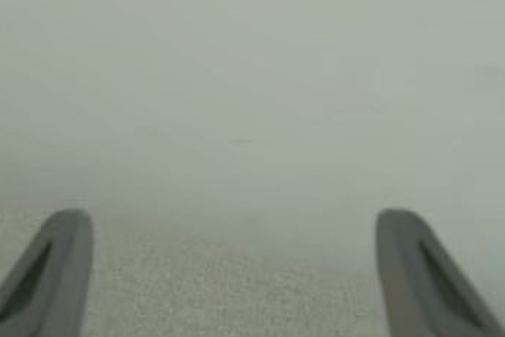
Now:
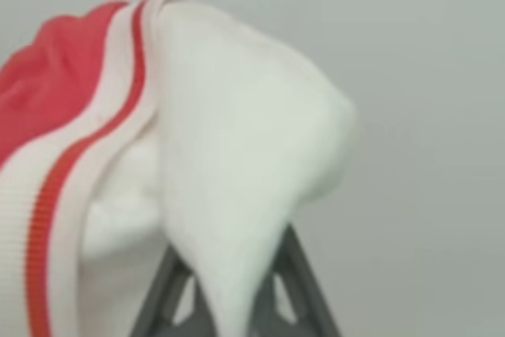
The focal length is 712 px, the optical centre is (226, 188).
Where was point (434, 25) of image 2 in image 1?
out of view
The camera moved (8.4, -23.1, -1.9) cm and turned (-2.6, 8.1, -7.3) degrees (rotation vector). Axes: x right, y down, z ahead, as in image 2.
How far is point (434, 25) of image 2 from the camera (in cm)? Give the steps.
Same point in image 1: out of view, so can't triangulate
Depth by eye ≈ 36.5 cm
